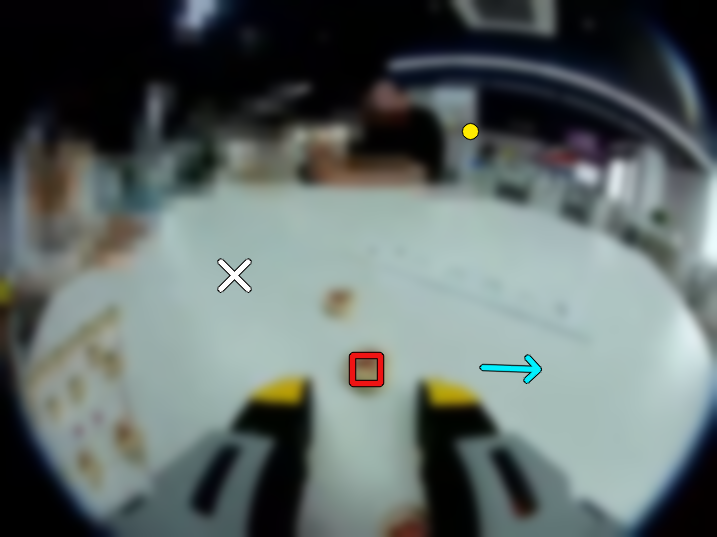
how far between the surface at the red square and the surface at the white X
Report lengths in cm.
19.3 centimetres

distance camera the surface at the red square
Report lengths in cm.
12.7 centimetres

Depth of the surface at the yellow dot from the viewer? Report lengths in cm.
298.5 centimetres

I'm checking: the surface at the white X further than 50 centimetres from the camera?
no

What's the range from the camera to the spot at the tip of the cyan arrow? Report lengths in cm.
12.2 centimetres

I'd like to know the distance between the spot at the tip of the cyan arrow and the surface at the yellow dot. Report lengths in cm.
397.2 centimetres

